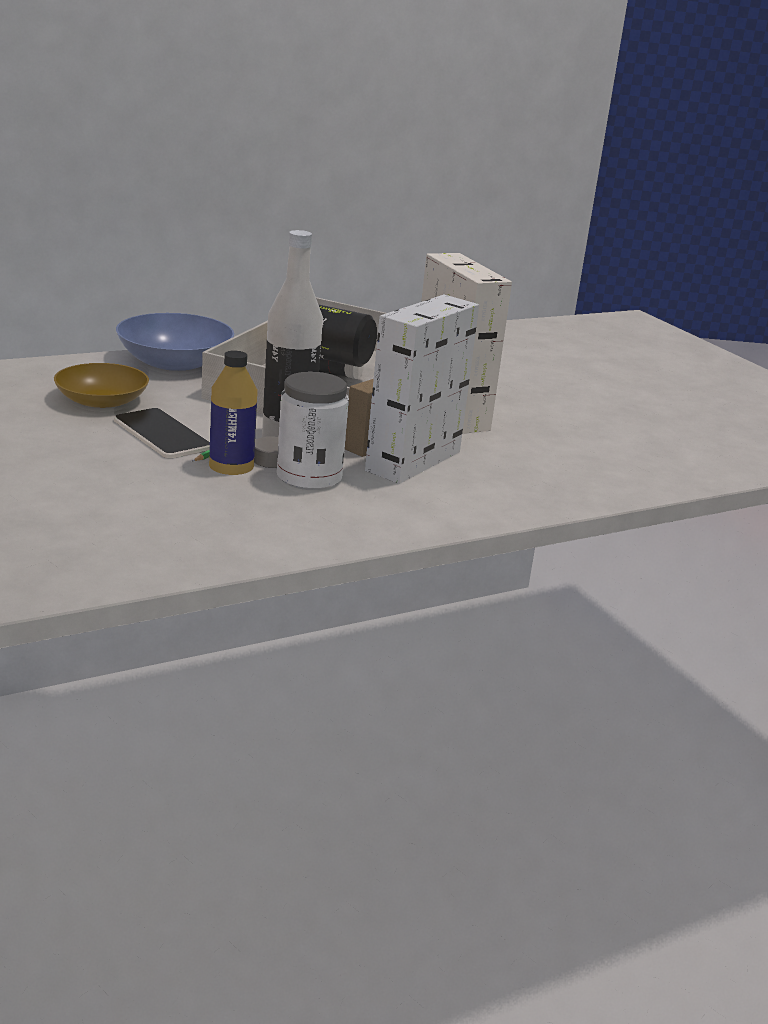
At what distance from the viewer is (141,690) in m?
2.510

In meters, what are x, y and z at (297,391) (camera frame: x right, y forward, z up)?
(-0.111, 1.529, 0.155)

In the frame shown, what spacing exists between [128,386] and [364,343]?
1.229 feet

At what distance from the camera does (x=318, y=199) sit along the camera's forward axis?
230.8cm

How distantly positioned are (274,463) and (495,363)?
38.3 cm

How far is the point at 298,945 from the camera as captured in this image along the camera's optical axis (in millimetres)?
1929

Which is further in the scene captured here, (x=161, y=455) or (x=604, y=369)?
(x=604, y=369)

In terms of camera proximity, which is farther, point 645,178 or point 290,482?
point 645,178

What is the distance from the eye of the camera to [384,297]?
2.476 meters

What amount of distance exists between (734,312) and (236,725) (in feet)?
11.564

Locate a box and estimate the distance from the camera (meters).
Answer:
[420,386], 1.590 meters

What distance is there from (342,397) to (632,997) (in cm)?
108.3

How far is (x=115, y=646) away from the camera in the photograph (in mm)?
2530

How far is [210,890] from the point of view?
6.623ft

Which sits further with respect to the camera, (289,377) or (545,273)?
(545,273)

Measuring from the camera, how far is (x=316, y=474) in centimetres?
157.1

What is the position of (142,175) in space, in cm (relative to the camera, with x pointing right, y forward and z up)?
(-43.0, 212.2, 59.9)

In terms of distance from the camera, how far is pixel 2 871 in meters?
2.013
